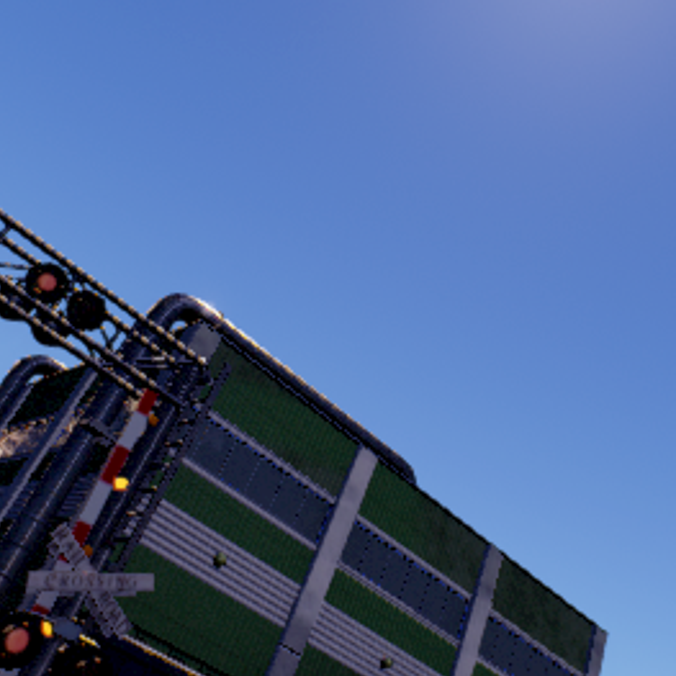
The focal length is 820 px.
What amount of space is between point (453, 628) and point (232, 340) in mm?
14620

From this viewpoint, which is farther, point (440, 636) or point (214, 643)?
point (440, 636)

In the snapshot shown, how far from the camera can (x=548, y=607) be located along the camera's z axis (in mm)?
37194

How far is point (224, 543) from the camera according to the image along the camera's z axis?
2783 cm

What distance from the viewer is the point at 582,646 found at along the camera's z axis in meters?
38.2

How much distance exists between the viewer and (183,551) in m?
26.9

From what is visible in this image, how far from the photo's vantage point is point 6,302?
14696mm

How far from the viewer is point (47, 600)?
12.7 meters

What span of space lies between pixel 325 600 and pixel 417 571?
15.4ft

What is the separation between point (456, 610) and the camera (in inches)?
1333

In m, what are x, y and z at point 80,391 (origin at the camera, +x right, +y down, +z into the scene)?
(-10.06, 2.15, 33.74)

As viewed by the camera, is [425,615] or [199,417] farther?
[425,615]

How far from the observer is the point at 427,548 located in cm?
3331

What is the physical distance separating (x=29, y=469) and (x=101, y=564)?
67.2ft

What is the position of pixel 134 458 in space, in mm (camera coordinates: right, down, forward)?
(-3557, 2154, 15207)

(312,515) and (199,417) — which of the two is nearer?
(199,417)

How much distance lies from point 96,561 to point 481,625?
24.4 meters

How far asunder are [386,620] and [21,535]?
1363 cm

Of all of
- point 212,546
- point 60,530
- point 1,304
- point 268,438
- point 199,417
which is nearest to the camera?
point 60,530

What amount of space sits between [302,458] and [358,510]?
3180 mm

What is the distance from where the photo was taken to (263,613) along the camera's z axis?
92.9 feet

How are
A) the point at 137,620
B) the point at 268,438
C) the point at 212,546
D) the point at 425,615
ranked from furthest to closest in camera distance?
the point at 425,615
the point at 268,438
the point at 212,546
the point at 137,620

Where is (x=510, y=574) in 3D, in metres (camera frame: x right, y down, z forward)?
(7.54, 10.21, 36.04)
